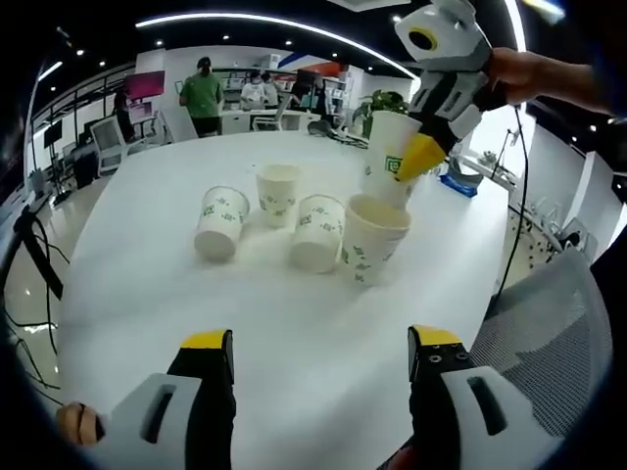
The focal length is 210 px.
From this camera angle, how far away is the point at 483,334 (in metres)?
0.202

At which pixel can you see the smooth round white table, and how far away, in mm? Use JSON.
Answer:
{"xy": [148, 284], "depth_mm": 187}

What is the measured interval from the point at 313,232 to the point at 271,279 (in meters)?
0.074

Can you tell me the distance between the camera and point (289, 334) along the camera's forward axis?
0.600 feet

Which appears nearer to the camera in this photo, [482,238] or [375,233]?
[375,233]

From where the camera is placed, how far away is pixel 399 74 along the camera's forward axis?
414.5 cm

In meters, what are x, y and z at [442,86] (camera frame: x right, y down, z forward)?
(0.120, -0.143, 0.134)

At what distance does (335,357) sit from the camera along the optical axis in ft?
0.554

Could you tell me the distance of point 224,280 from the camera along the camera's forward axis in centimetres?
22.2

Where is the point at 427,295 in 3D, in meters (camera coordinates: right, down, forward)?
(0.147, 0.083, 0.244)

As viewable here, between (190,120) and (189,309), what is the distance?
1568 millimetres

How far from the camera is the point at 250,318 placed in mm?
189

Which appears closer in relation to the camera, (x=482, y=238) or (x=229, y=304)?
(x=229, y=304)

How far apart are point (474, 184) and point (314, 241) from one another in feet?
2.546

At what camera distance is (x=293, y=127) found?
9.535 ft

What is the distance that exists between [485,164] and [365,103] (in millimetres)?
3741

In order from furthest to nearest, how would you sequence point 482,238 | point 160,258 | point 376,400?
point 482,238, point 160,258, point 376,400

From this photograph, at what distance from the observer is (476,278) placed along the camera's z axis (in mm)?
280
